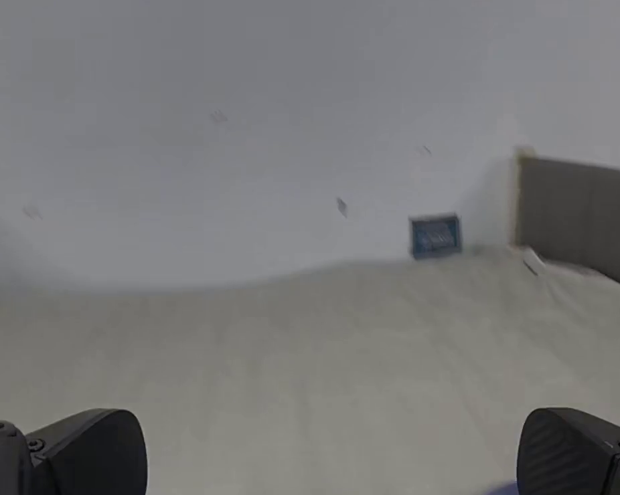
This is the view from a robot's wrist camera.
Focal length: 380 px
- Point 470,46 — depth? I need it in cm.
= 104.5
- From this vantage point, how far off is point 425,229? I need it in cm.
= 119.2
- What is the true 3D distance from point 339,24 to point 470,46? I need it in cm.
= 44.1
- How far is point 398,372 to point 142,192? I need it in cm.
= 85.5
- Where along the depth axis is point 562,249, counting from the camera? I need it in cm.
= 90.7
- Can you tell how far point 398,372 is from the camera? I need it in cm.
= 60.3
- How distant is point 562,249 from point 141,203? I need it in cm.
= 121.5
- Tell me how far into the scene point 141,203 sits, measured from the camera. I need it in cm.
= 104.5
